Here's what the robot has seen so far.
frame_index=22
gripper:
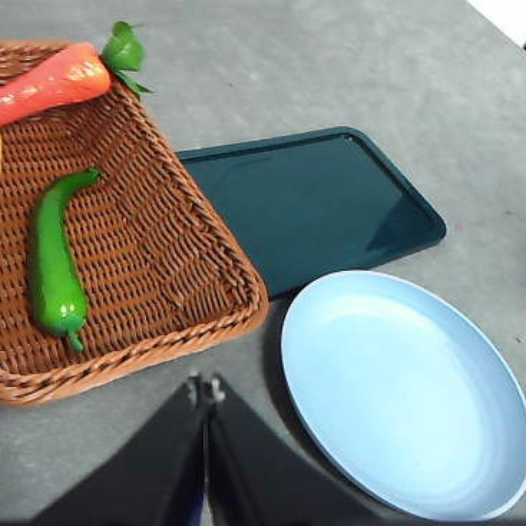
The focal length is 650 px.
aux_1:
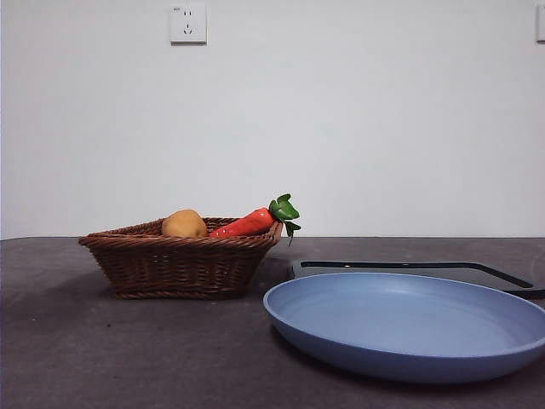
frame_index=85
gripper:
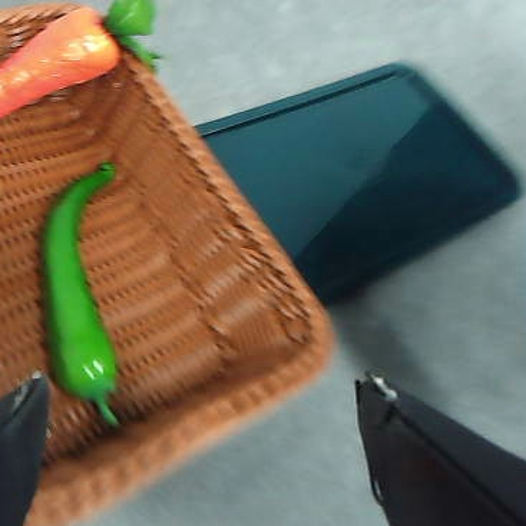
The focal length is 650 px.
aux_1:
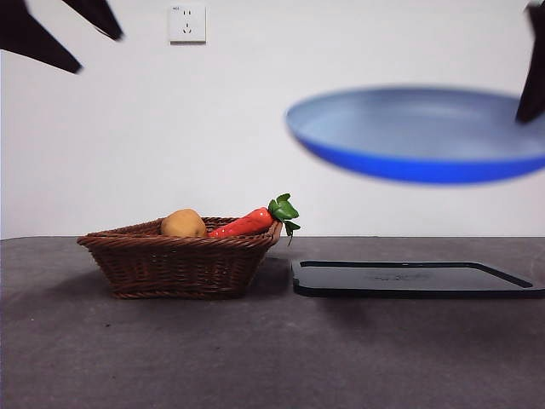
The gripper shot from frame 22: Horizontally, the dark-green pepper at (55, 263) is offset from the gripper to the left.
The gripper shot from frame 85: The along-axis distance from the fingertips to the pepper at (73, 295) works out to 20 cm.
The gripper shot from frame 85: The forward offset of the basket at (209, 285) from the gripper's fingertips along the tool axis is 25 cm.
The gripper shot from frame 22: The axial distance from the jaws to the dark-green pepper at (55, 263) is 27 cm.
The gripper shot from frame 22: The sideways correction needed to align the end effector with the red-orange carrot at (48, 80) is 12 cm left.
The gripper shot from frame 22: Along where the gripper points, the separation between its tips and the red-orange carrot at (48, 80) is 39 cm.
